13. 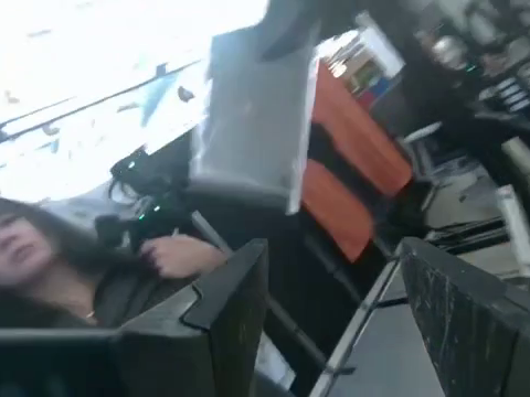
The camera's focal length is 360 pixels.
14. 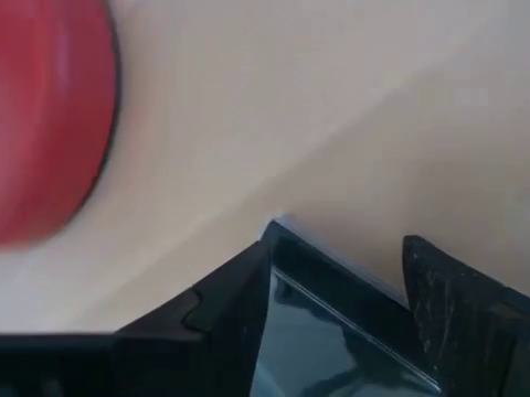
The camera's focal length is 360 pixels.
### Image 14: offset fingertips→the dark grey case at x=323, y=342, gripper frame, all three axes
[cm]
left: 0.6 centimetres, then down: 3.0 centimetres, then back: 0.2 centimetres

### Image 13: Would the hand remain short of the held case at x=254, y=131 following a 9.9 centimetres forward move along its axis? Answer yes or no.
yes

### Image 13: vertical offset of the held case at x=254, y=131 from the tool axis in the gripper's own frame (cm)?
up: 1.0 centimetres

